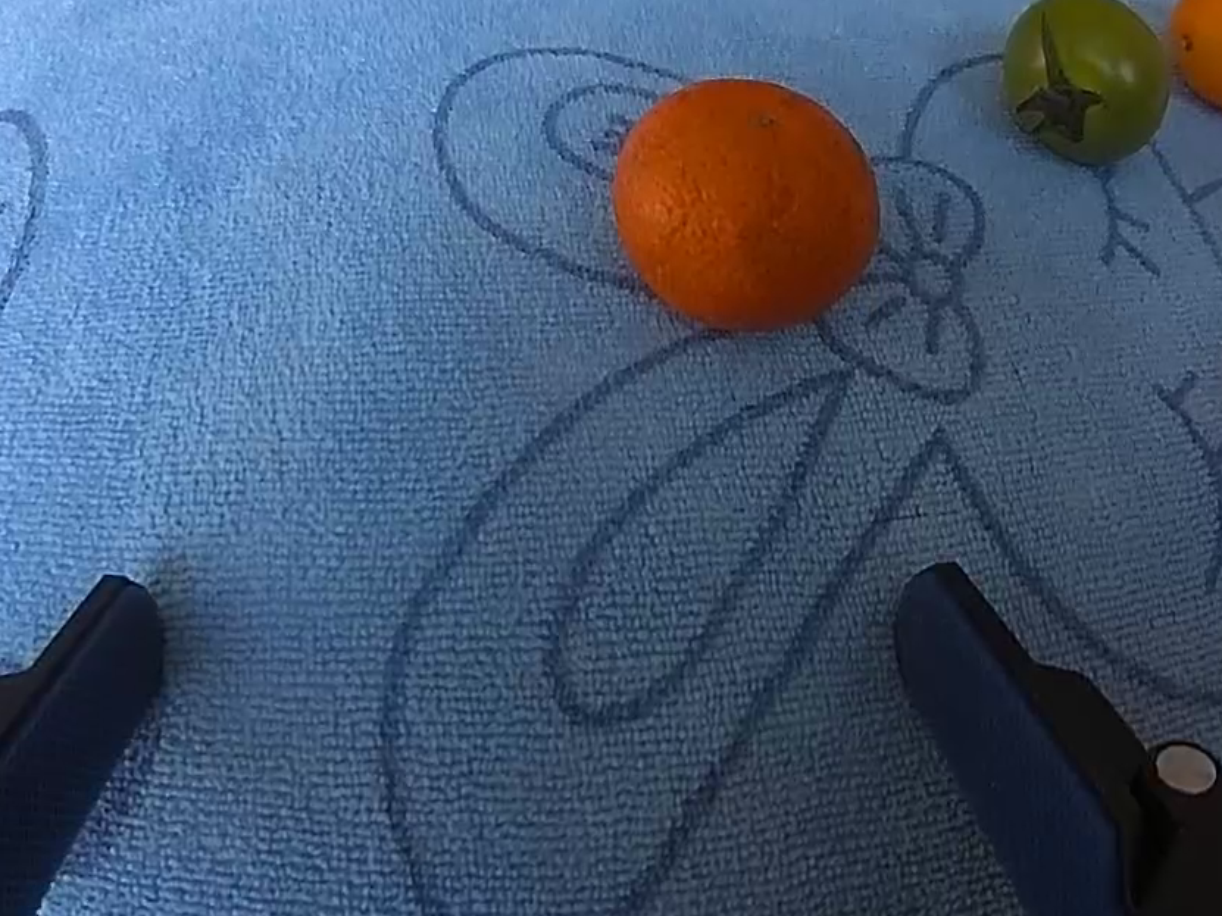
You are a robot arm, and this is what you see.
(1) To bring the green tomato at x=1087, y=72 to the smooth orange fruit at x=743, y=193, is the motion to the right or to the left in the image?
Solution: Left.
(2) Is the width of the smooth orange fruit at x=743, y=193 smaller than 2 cm?
Solution: No.
